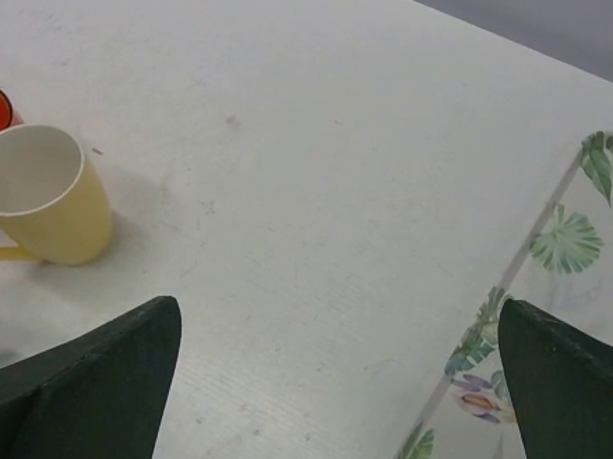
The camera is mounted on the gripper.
If only the left half of the picture were blacked out, would the yellow mug be mostly blacked out too? yes
Fill the blank with right or left so the sentence is correct for the camera view: 'The gripper is not to the ___ of the yellow mug.' left
